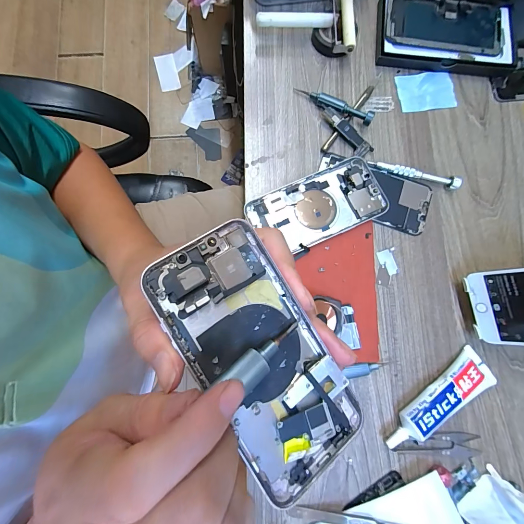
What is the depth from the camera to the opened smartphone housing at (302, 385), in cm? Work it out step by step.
Edges: (188, 243), (325, 469)
Physical span across the line of sight: about 14.8 cm
Apparent span = sqrt((325 - 188)^2 + (469 - 243)^2) = 264 px
Focal length: about 290 px
Distance = focal length * physical span / apparent span = 290 * 14.8 / 264 = 16.3 cm
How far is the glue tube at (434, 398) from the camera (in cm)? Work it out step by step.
Edges: (386, 443), (483, 362)
Physical span across the line of sight: about 13.5 cm
Apparent span = sqrt((483 - 386)^2 + (443 - 362)^2) = 126 px
Distance = focal length * physical span / apparent span = 290 * 13.5 / 126 = 31.1 cm
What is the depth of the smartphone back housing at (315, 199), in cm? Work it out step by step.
Edges: (253, 226), (373, 173)
Physical span across the line of sight: about 14.2 cm
Apparent span = sqrt((373 - 253)^2 + (226 - 173)^2) = 131 px
Distance = focal length * physical span / apparent span = 290 * 14.2 / 131 = 31.4 cm
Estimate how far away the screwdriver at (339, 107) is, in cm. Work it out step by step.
Edges: (294, 90), (372, 119)
Physical span across the line of sight: about 10.6 cm
Apparent span = sqrt((372 - 294)^2 + (119 - 90)^2) = 83 px
Distance = focal length * physical span / apparent span = 290 * 10.6 / 83 = 37.0 cm
